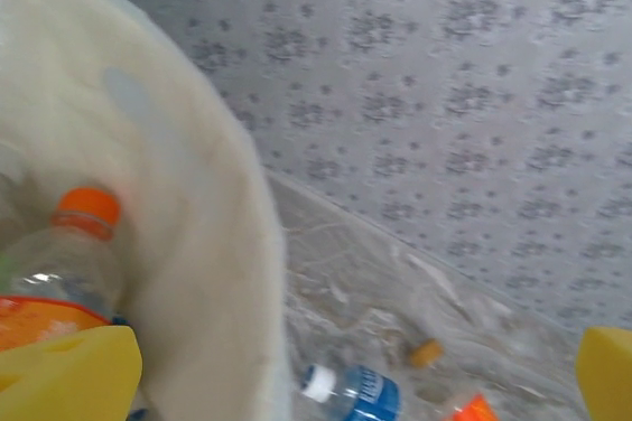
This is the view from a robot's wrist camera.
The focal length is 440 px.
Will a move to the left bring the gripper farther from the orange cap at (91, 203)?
No.
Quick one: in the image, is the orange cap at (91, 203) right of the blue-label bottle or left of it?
left
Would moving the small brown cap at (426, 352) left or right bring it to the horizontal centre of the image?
left
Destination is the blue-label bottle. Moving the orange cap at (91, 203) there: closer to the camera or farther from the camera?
farther
